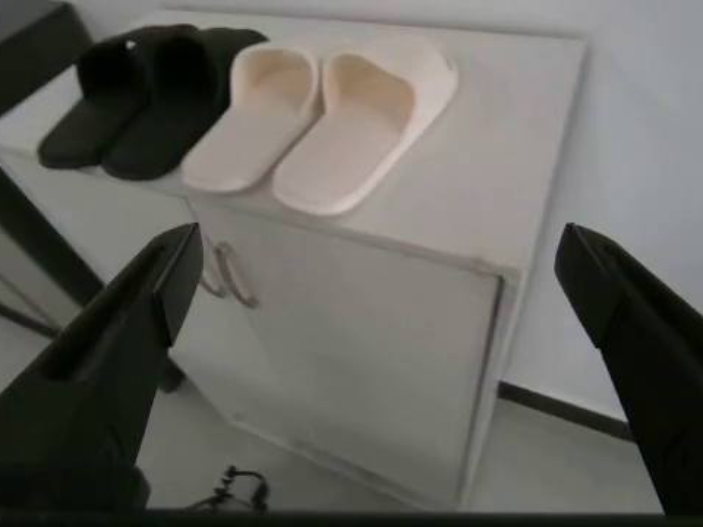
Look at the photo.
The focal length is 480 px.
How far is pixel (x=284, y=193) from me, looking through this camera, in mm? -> Estimated at 353 millimetres.
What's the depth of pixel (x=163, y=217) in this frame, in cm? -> Around 45.4 centimetres.
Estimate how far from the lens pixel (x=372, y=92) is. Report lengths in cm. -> Close to 39.6 centimetres.
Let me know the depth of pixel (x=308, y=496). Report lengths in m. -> About 0.953 metres from the camera.
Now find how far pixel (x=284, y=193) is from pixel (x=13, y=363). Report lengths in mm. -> That's roughly 1271 millimetres.
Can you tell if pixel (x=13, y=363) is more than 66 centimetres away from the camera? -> Yes.
